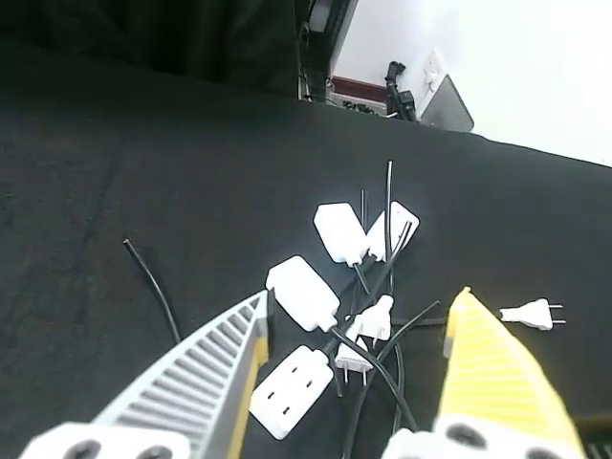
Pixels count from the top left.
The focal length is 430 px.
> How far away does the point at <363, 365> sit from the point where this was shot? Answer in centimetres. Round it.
Its depth is about 28 centimetres.
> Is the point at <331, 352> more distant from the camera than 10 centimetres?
Yes
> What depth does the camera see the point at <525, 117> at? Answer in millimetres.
Roughly 1012 millimetres from the viewpoint.
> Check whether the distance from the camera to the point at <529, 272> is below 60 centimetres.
Yes
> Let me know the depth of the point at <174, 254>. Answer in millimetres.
Maybe 312 millimetres.
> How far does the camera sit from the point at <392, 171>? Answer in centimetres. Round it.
I'd say 43 centimetres.
